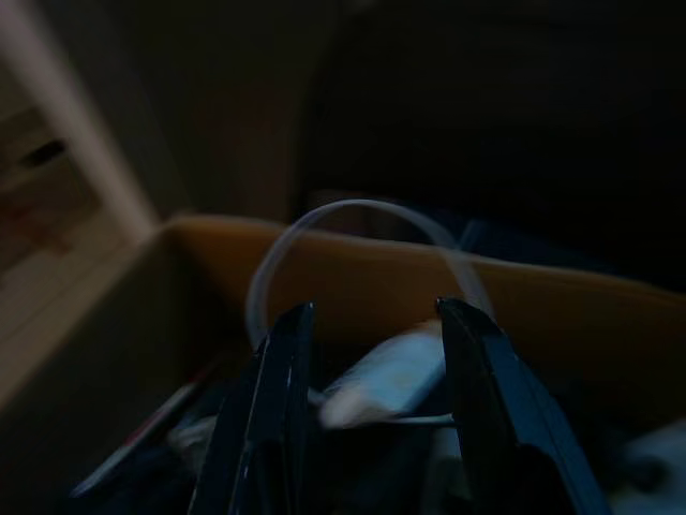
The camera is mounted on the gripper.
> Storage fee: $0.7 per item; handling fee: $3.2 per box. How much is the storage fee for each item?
The storage fee is $0.7 per item.
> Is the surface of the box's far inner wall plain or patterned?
Plain, with no visible pattern
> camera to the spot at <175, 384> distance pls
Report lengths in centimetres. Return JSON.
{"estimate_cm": 44.5}
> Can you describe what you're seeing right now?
In a dim view, my two dark gripper fingers reach into an open brown box holding assorted items, with a pale, curved strip arching up above them.
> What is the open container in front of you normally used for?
A box like this is normally used for storing or carrying things.
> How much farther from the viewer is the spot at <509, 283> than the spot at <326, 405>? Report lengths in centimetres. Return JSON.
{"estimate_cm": 4.2}
